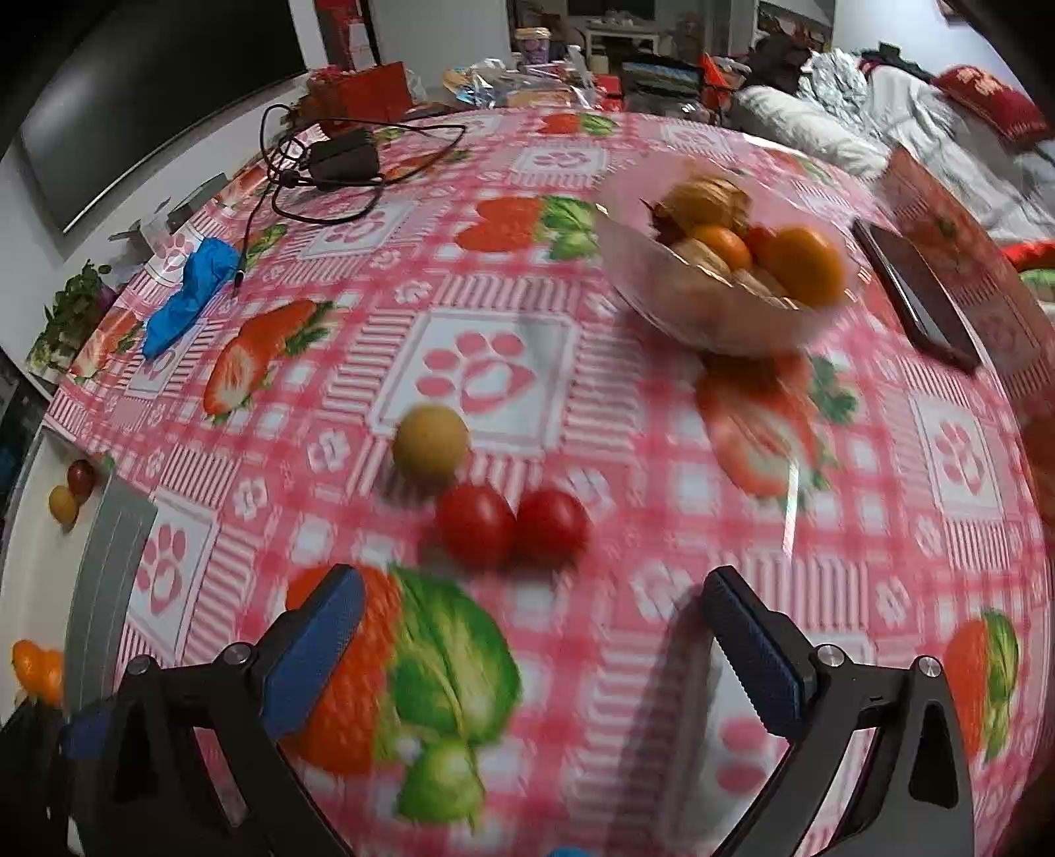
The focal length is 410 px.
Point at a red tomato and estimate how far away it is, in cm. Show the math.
Pixel: (474, 516)
Edges: (475, 485), (475, 569)
Size in pixels = 569 - 485 = 84 px
Actual size ≈ 2.4 cm
Distance from the camera = focal length * actual size / size in pixels = 410 * 2.4 / 84 = 11.7 cm
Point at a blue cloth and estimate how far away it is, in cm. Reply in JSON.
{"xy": [210, 265], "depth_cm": 21.3}
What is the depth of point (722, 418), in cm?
14.2
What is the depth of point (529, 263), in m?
0.195
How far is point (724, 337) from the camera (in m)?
0.140
